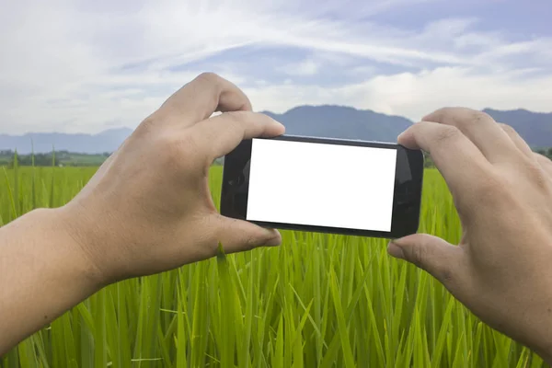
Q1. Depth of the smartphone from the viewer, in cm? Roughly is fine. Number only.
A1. 46

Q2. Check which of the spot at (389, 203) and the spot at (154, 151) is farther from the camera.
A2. spot at (389, 203)

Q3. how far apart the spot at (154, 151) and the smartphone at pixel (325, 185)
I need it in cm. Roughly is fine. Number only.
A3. 12

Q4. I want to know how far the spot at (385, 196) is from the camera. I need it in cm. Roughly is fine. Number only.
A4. 46

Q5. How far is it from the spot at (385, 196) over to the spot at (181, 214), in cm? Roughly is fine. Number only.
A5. 13

